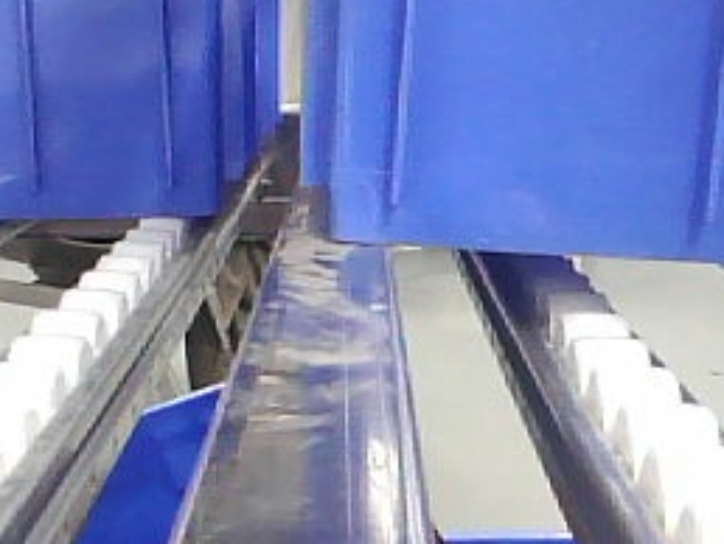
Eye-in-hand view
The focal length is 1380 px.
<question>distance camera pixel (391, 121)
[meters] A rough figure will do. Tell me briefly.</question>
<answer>Looks like 0.46 metres.</answer>
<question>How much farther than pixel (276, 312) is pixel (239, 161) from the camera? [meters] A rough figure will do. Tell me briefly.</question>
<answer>Estimated 0.36 metres.</answer>
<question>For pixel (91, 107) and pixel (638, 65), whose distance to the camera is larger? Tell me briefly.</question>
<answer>Pixel (91, 107).</answer>
